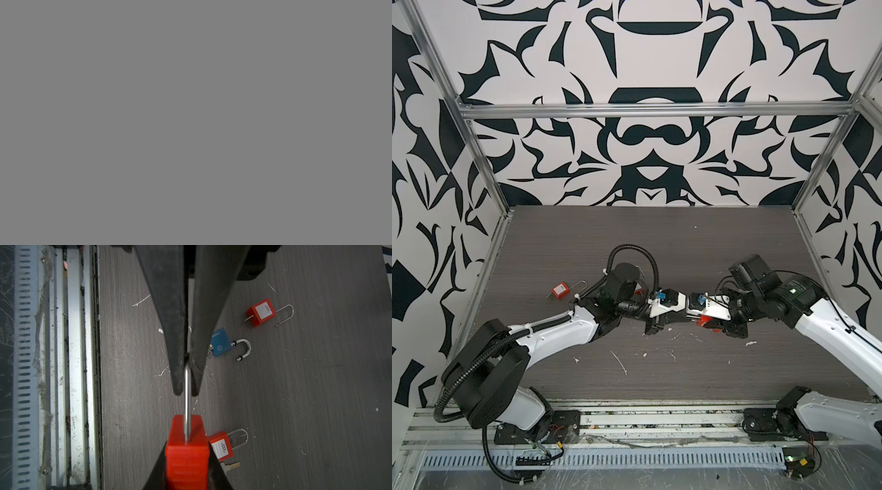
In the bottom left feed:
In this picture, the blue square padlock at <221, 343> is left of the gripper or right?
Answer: right
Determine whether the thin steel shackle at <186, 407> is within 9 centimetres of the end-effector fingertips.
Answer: yes
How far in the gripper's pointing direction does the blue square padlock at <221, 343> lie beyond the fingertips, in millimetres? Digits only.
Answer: 202
